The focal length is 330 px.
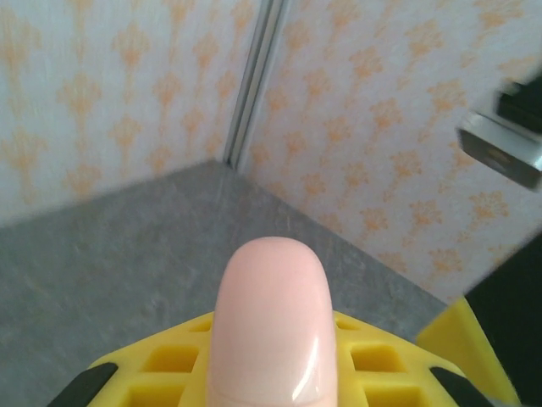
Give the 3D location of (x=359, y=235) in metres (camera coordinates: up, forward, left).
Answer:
(-0.062, 0.670, -0.186)

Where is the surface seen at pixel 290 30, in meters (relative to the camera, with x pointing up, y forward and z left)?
(0.323, 0.614, -0.043)

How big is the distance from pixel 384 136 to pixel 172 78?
369 mm

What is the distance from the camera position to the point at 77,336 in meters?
0.333

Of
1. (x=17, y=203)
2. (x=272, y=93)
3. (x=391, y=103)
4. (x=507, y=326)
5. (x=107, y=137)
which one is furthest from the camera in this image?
(x=272, y=93)

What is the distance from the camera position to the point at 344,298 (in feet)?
1.611

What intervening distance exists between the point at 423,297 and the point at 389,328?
0.117 metres

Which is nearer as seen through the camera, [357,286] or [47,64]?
[47,64]

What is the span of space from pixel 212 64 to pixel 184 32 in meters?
0.090

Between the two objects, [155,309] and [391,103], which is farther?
[391,103]

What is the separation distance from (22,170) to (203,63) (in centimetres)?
31.8

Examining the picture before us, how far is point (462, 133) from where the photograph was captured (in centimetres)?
16.3

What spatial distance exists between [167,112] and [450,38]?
45.2cm

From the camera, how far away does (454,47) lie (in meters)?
0.488

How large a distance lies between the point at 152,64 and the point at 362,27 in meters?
0.343

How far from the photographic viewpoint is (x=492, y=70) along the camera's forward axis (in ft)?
1.553

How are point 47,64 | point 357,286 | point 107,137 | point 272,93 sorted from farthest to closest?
point 272,93 > point 357,286 > point 107,137 > point 47,64

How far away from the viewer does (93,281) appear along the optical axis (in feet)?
1.279

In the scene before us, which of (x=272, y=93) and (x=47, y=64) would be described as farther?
(x=272, y=93)

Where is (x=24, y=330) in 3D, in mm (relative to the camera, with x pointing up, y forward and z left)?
(-123, 323, 237)

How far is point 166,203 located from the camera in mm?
553

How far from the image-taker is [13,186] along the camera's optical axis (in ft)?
1.338

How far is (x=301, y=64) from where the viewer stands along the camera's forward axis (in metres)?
0.624
